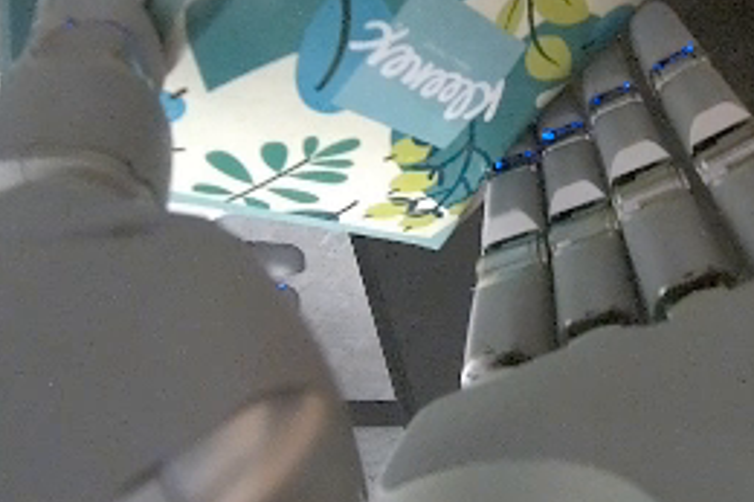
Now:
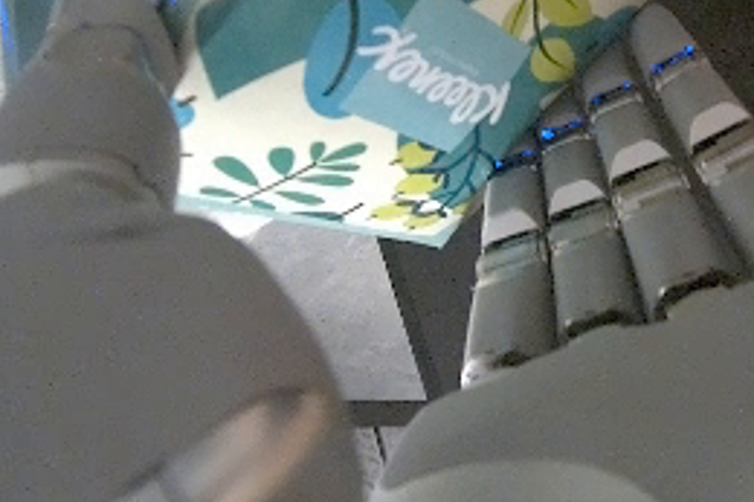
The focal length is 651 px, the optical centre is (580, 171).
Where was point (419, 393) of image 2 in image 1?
[392, 393]
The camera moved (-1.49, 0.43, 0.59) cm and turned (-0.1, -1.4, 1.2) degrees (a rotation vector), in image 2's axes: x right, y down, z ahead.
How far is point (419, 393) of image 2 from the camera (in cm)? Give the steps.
In image 1: (392, 393)
Lens distortion: small, but non-square pixels can throw off triangulation
Depth ≈ 187.3 cm
